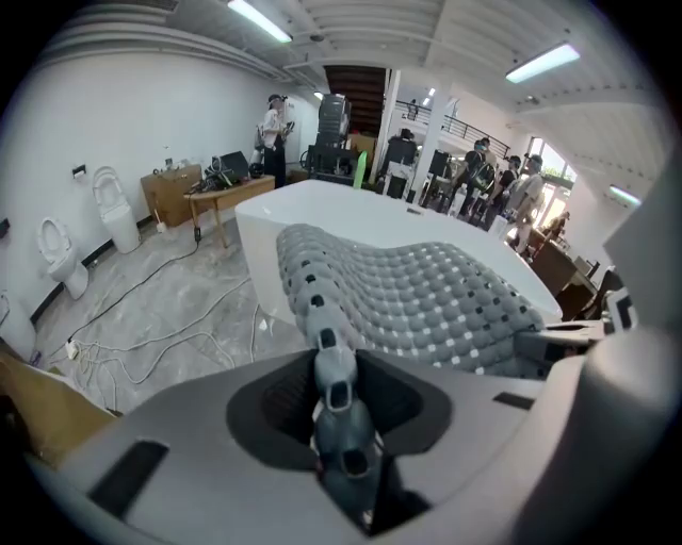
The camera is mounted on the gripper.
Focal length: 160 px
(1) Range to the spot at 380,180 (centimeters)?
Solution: 291.0
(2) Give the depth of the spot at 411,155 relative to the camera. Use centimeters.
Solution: 250.4
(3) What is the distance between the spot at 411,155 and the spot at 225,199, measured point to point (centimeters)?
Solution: 316.1
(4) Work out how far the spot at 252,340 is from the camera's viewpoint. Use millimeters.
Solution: 693
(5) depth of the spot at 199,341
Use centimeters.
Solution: 61.9
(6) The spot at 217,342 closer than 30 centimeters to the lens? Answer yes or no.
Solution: No.
